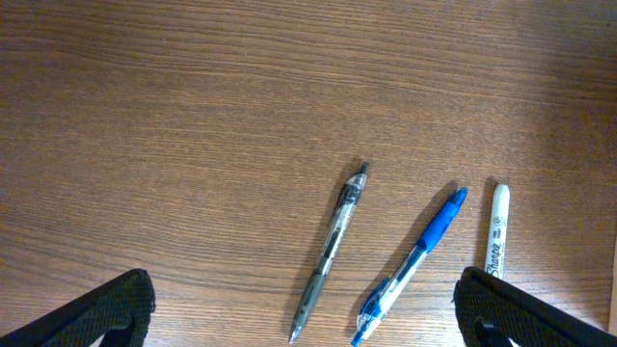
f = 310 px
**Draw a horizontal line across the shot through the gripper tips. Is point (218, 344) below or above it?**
Below.

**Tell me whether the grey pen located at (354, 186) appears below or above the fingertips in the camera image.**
Above.

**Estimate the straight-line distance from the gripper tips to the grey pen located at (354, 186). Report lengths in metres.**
About 0.144 metres.

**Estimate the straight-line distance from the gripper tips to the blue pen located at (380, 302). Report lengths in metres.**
About 0.157 metres.

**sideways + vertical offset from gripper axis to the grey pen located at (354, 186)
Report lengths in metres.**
0.034 metres to the right; 0.038 metres down.

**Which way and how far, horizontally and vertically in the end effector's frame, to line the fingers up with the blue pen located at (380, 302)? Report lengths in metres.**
0.053 metres to the right; 0.114 metres down.

